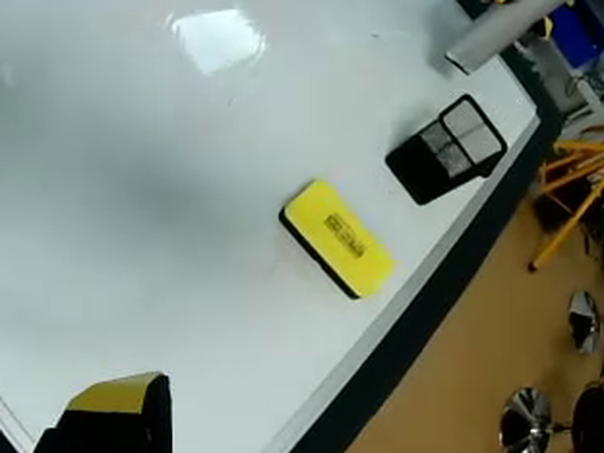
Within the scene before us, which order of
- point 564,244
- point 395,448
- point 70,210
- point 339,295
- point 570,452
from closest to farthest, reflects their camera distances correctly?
point 70,210, point 339,295, point 395,448, point 570,452, point 564,244

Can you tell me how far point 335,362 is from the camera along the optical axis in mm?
350

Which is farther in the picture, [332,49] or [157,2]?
[332,49]

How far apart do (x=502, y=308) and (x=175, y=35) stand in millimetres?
1635

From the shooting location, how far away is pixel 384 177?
17.37 inches

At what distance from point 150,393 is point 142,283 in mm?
231

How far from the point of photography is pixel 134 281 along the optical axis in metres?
0.300

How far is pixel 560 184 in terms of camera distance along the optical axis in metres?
1.737

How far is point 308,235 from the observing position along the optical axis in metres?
0.353

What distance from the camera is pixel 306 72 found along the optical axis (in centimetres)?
43.8

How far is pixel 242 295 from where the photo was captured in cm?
33.5

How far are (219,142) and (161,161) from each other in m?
0.059

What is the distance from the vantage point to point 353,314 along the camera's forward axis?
372 millimetres

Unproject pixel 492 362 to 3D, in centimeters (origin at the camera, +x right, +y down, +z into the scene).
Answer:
(74.0, 56.5, 144.9)

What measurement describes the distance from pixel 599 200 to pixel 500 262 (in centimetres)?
74.7

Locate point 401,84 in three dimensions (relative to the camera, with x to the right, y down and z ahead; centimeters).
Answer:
(12.6, -18.8, 50.4)

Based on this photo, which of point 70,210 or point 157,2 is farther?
point 157,2

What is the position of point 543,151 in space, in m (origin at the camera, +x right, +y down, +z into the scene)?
(0.427, -0.134, 0.631)

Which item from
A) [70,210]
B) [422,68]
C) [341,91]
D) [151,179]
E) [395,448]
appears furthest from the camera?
[395,448]

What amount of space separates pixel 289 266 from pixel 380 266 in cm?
8.3

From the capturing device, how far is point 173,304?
0.307m

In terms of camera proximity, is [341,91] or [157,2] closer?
[157,2]

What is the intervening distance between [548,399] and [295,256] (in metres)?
1.773
